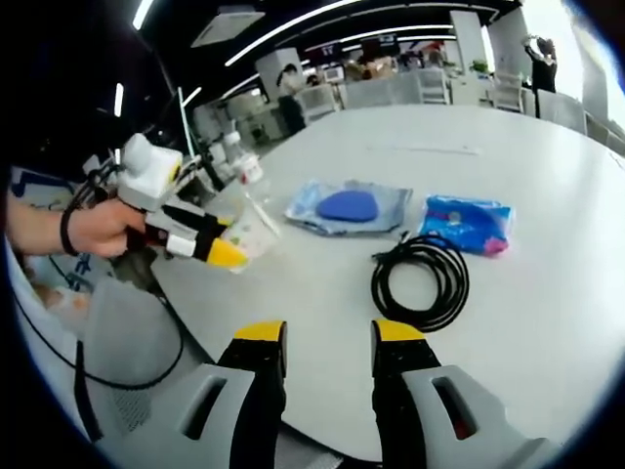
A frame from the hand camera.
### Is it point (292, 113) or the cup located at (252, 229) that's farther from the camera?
point (292, 113)

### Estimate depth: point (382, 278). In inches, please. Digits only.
8.6

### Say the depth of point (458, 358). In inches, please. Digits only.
5.3

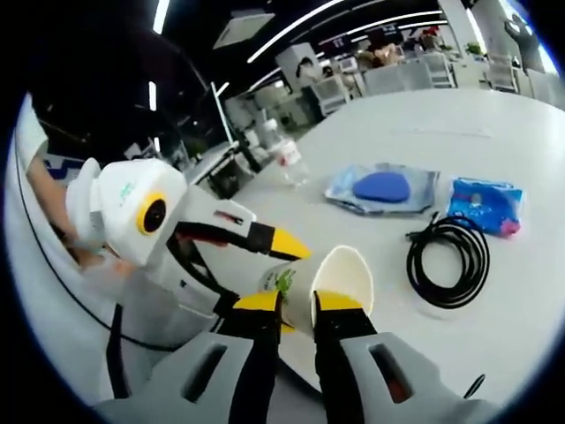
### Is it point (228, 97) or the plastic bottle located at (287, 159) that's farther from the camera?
point (228, 97)

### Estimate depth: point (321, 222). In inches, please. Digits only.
13.0

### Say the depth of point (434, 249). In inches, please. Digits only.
7.1

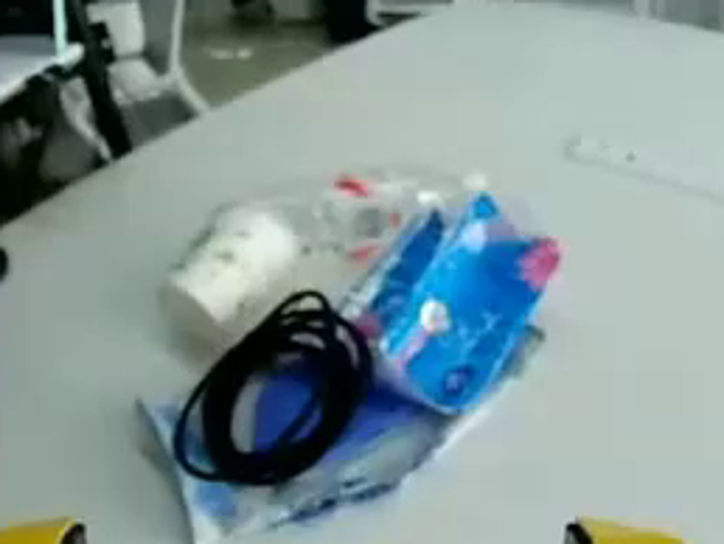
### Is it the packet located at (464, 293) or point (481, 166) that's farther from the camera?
point (481, 166)

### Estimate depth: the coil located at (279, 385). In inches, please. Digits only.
13.0

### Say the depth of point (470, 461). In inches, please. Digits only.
11.3

